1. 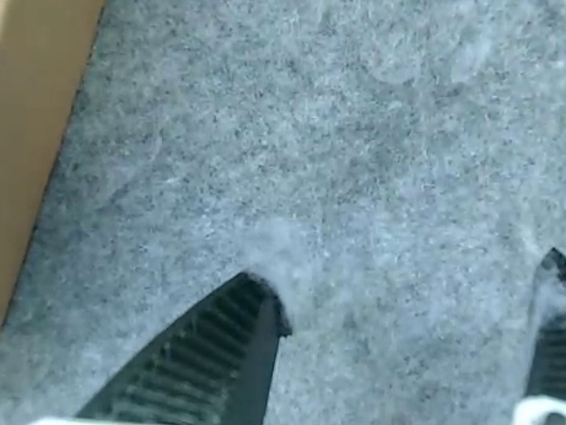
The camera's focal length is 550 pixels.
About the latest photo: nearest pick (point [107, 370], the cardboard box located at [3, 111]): cardboard box located at [3, 111]
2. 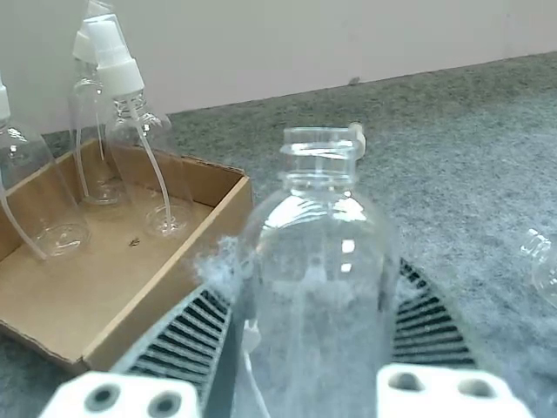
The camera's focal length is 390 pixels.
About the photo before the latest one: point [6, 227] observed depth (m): 0.142
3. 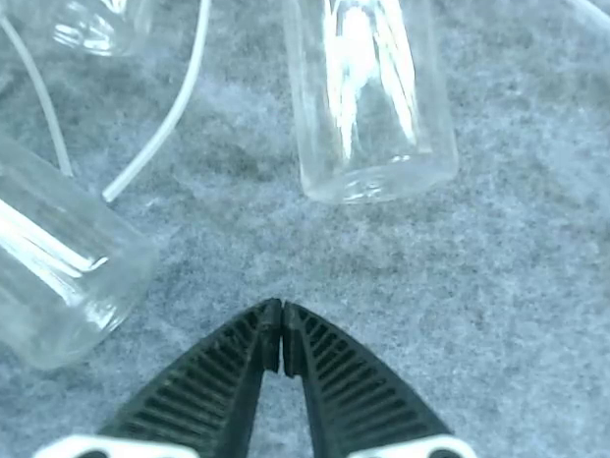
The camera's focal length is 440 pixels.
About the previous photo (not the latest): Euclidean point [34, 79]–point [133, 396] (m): 0.416
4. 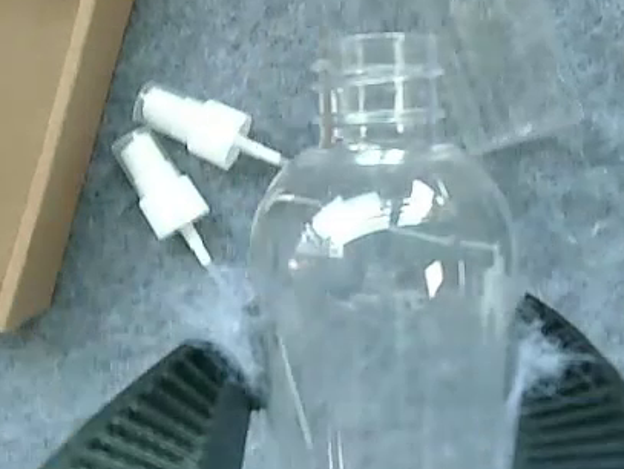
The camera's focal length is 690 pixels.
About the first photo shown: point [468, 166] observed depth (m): 0.138
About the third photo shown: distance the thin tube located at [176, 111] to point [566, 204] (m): 0.127
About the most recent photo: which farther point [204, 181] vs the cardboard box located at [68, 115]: point [204, 181]
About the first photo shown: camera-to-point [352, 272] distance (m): 0.146
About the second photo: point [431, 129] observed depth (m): 0.388
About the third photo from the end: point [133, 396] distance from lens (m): 0.073
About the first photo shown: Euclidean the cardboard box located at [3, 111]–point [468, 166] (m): 0.108
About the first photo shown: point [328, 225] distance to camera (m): 0.145
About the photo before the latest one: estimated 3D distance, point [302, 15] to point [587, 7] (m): 0.096
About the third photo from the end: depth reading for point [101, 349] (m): 0.183
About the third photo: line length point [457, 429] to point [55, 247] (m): 0.127
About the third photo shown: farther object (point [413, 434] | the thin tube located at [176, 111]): thin tube located at [176, 111]
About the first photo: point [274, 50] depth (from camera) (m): 0.142
